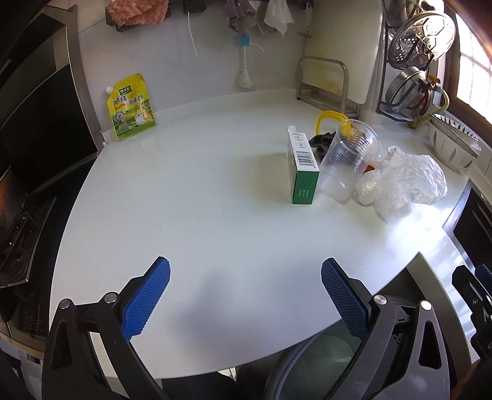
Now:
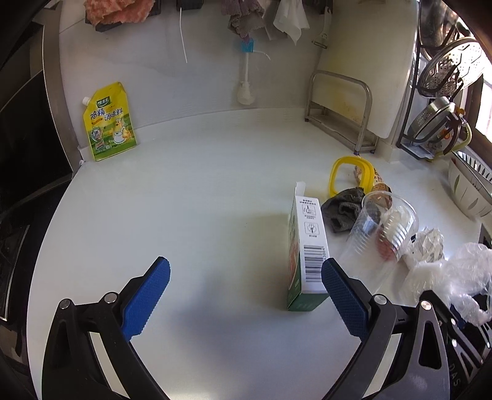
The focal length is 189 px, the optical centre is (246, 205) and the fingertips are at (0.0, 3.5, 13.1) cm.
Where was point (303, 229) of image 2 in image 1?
[295, 145]
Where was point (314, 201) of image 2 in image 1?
[302, 134]
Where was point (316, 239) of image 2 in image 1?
[304, 149]
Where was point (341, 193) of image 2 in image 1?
[323, 134]
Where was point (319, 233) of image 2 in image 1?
[306, 146]
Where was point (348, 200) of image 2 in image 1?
[327, 135]
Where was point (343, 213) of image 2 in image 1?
[324, 143]
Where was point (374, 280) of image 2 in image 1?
[351, 181]
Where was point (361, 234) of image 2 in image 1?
[337, 149]
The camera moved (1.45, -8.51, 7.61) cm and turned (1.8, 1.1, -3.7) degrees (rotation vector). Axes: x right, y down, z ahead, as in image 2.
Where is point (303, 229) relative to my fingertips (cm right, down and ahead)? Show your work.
Same point in image 1: (295, 145)
Lens distortion: too large to triangulate
Depth ≈ 15.2 cm
Right of the camera ≈ 4.8 cm
Down from the camera ≈ 1.9 cm
From the fingertips = (right, down, depth) − fingertips = (4.8, 1.9, 15.2) − (0.0, 3.5, 13.1) = (4.8, -1.6, 2.1) cm
Between the fingers? no
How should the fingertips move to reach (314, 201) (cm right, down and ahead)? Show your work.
Same point in image 1: (302, 134)
Lens distortion: too large to triangulate
Depth ≈ 17.8 cm
Right of the camera ≈ 6.7 cm
Down from the camera ≈ -0.5 cm
From the fingertips = (right, down, depth) − fingertips = (6.7, -0.5, 17.8) − (0.0, 3.5, 13.1) = (6.7, -4.0, 4.7) cm
Between the fingers? no
